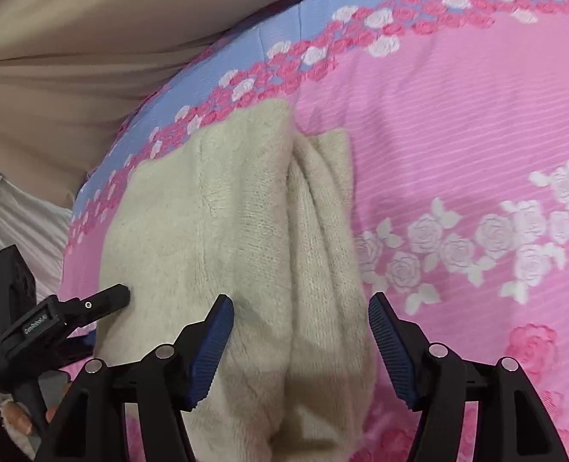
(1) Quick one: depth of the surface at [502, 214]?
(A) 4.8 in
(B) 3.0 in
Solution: (A) 4.8 in
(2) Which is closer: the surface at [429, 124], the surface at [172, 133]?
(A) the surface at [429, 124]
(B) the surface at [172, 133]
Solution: (A) the surface at [429, 124]
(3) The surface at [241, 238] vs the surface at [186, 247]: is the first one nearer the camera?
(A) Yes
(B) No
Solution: (A) Yes
